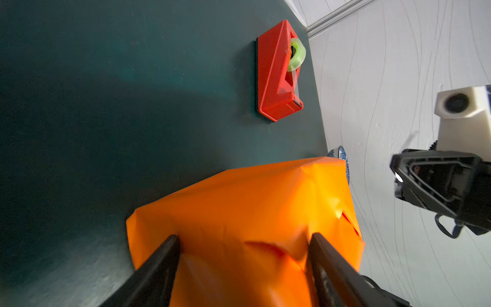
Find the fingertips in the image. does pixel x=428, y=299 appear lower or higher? lower
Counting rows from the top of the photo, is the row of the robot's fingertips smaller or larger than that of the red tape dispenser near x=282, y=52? larger
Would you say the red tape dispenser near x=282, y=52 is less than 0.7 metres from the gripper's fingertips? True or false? true
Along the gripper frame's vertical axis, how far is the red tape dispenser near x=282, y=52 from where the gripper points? 0.093 metres up
